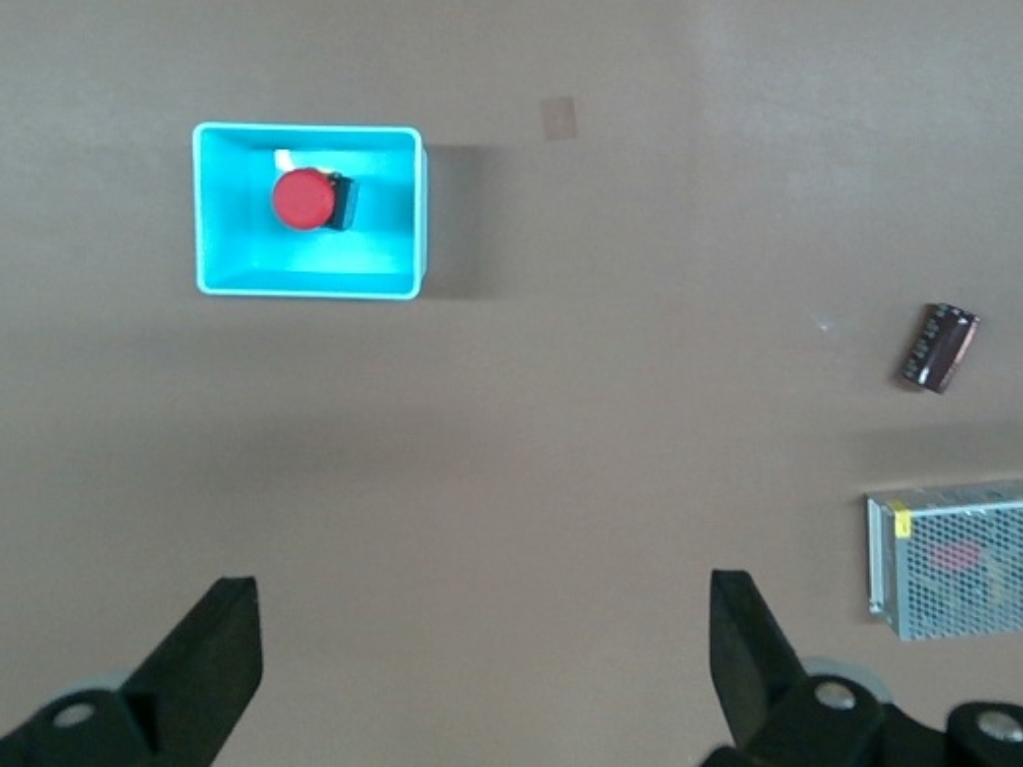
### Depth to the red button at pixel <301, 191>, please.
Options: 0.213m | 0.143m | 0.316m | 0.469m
0.469m

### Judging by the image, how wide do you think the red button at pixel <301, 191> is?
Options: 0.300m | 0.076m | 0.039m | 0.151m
0.039m

